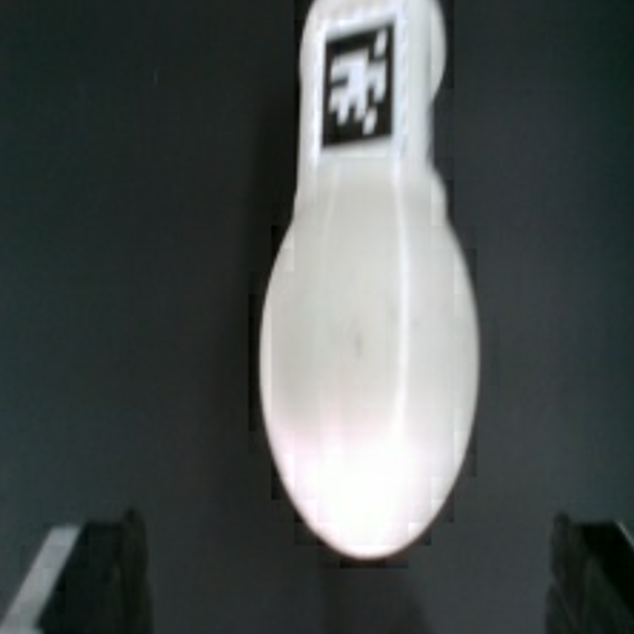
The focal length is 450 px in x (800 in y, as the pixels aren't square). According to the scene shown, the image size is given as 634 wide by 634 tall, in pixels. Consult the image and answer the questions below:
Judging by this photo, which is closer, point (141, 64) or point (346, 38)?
point (346, 38)

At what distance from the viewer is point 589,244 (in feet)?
0.539

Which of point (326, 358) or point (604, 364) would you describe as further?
point (604, 364)

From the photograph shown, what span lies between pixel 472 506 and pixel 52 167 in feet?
0.530

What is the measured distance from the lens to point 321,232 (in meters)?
0.108

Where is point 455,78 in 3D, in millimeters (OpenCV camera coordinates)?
(52, -50, 169)

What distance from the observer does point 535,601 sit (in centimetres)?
15.2

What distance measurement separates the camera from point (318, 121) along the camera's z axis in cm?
11.9

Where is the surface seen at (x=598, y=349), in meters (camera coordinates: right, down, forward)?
(0.100, 0.007, 0.161)

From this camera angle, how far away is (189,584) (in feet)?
0.490

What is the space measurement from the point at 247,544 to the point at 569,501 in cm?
11.1

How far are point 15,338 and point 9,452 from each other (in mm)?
22

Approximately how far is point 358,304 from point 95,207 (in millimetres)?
108

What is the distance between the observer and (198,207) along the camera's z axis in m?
0.162

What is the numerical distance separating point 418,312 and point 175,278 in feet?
0.307

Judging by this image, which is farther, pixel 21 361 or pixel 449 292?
pixel 21 361

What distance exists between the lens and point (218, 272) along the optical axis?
16.0cm

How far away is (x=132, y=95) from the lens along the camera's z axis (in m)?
0.165

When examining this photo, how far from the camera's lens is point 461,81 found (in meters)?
0.169

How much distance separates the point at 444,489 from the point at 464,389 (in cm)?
1.4

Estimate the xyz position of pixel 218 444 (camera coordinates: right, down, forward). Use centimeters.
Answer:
(-3.4, 2.4, 15.4)
